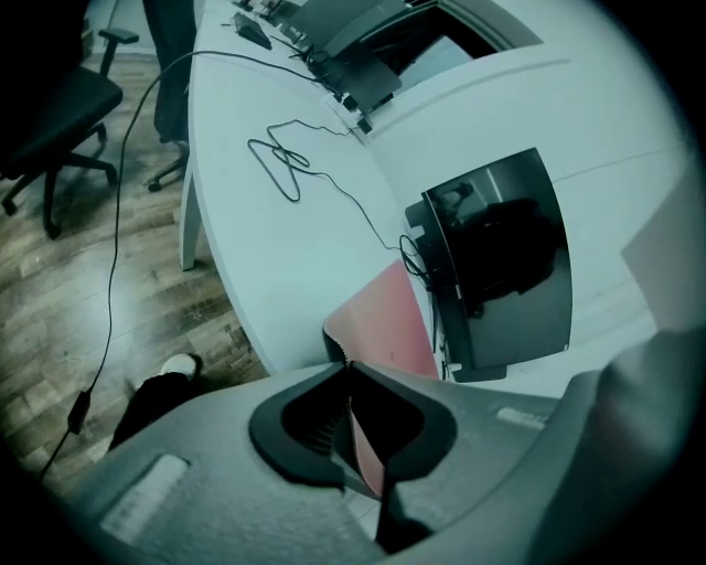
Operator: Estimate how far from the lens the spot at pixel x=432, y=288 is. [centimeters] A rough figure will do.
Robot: approx. 57 cm
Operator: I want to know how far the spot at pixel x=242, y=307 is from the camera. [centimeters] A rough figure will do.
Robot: approx. 12 cm
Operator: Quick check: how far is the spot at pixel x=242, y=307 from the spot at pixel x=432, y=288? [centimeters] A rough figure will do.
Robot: approx. 59 cm
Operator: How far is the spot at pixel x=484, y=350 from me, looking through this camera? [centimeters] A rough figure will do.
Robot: approx. 45 cm
